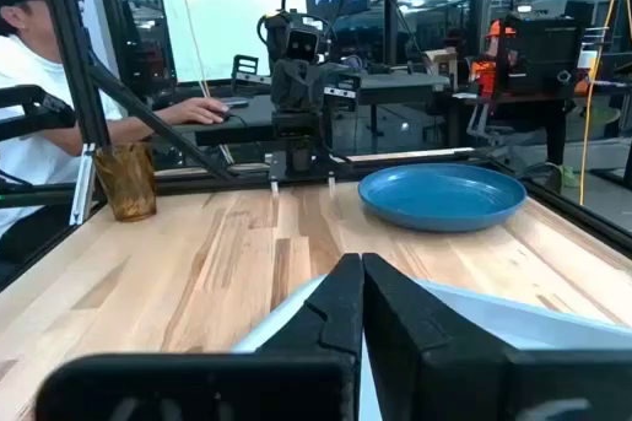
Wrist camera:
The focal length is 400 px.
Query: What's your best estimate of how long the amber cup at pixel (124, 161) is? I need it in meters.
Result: About 0.124 m.
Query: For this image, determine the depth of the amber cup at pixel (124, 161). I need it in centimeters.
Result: Close to 61.8 cm.
